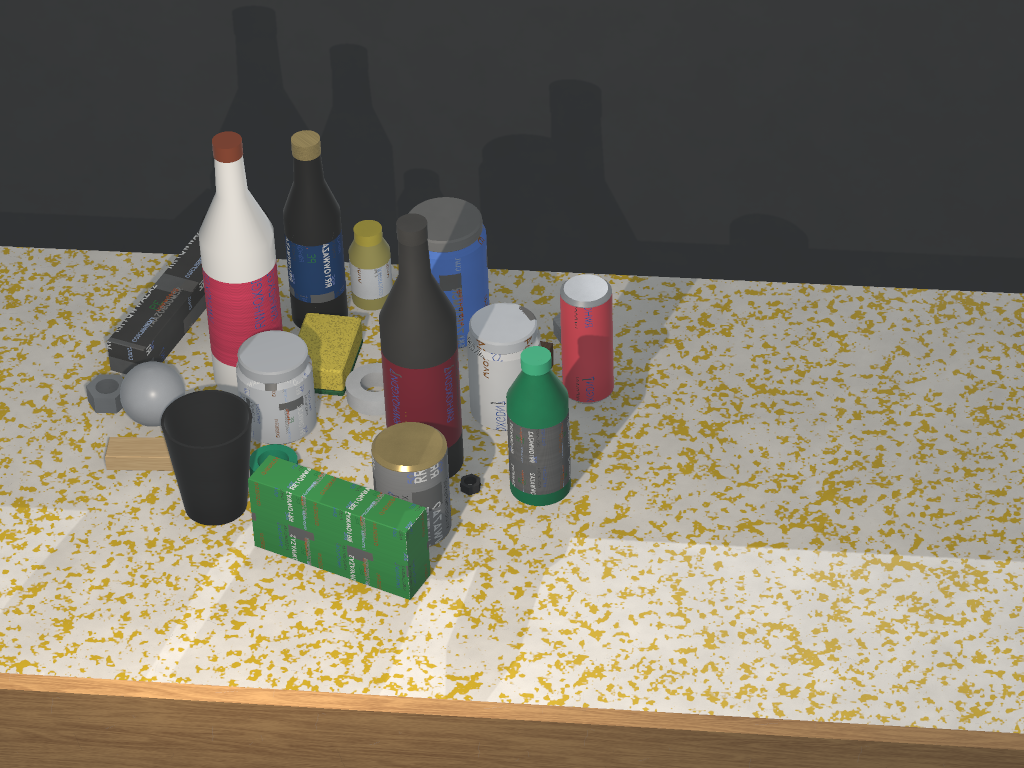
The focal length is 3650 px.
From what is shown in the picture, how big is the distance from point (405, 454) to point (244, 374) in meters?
0.232

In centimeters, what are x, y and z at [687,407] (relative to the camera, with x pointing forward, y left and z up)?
(375.4, -18.0, -2.4)

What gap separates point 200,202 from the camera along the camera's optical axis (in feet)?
14.124

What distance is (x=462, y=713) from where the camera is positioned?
3.173m

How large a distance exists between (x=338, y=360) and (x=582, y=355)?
258 millimetres

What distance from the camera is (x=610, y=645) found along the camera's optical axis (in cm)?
348.6

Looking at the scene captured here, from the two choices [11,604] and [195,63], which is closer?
[11,604]

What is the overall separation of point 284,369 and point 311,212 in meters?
0.195

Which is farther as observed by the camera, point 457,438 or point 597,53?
point 597,53

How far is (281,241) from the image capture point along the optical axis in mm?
4328

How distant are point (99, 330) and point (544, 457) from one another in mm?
562

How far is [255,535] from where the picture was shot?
11.809 ft

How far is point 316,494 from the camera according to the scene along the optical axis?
353.2 cm

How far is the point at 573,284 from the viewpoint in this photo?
3.700 metres

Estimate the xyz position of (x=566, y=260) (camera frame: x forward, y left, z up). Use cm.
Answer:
(429.7, -6.4, 14.5)

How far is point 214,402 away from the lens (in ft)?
11.900
